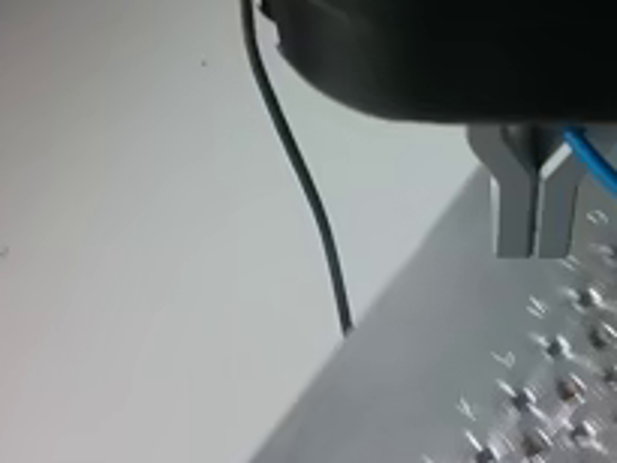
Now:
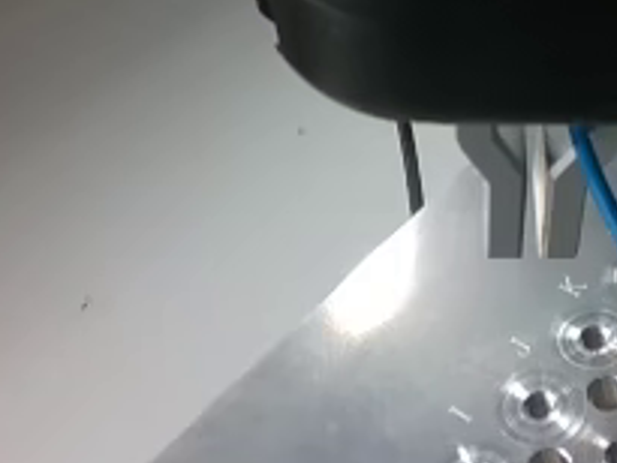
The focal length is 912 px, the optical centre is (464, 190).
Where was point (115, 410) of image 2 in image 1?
[48, 356]
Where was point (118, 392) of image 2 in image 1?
[49, 338]
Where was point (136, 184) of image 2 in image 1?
[40, 125]
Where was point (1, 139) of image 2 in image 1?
out of view
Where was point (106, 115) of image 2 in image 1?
out of view
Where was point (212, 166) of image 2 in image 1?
[116, 104]
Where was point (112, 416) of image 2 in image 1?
[46, 362]
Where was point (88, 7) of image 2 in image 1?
out of view
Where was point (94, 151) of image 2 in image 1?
out of view
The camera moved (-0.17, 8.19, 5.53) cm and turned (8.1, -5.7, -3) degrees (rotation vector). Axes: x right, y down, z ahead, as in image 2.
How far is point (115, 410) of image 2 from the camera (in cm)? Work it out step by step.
Match in image 1: (48, 356)
Lens distortion: small
Without the rotation = (48, 356) rotated by (-8.1, 5.7, 3) degrees = (130, 464)
Parallax in y = 464 − 410 = 54 px
Pixels from centre = 464 − 190 = 274 px
Depth = (focal length × move down − pixels from centre × move ahead) / parallax = (912 × 8.19 − 274 × 5.53) / 54 = (7469.28 − 1515.22) / 54 = 5954.06 / 54 = 110.3 cm
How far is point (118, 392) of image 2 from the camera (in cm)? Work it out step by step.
Match in image 1: (49, 338)
Lens distortion: small
Without the rotation = (49, 338) rotated by (-8.1, 5.7, 3) degrees = (133, 446)
Parallax in y = 446 − 392 = 54 px
Pixels from centre = 446 − 190 = 256 px
Depth = (focal length × move down − pixels from centre × move ahead) / parallax = (912 × 8.19 − 256 × 5.53) / 54 = (7469.28 − 1415.68) / 54 = 6053.6 / 54 = 112.1 cm
